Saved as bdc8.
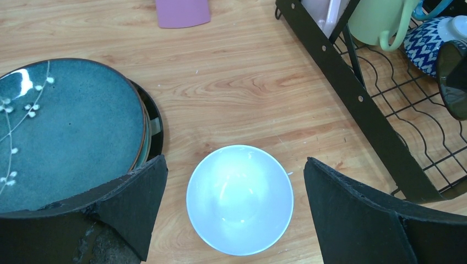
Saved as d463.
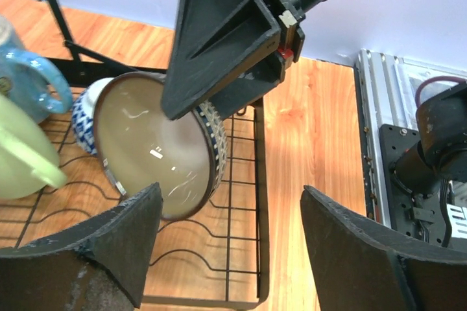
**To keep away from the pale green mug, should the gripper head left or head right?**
right

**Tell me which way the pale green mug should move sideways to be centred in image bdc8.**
left

